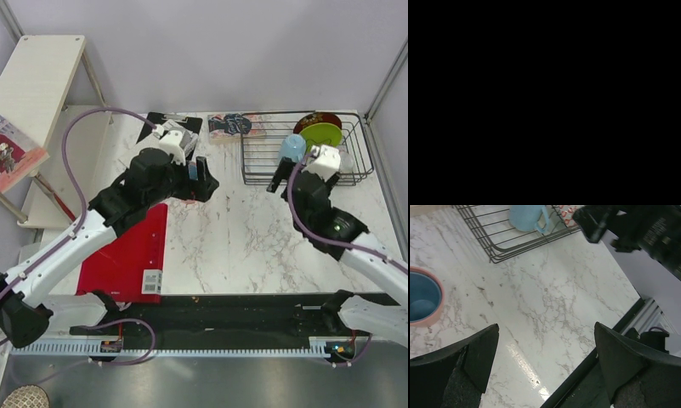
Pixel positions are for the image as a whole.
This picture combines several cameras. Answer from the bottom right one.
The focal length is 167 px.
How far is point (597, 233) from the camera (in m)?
0.232
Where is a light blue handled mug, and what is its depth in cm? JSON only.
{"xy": [524, 217], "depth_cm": 43.6}
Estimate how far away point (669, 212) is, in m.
0.195
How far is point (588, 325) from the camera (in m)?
0.514
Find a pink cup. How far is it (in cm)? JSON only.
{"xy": [420, 300], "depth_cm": 33.4}
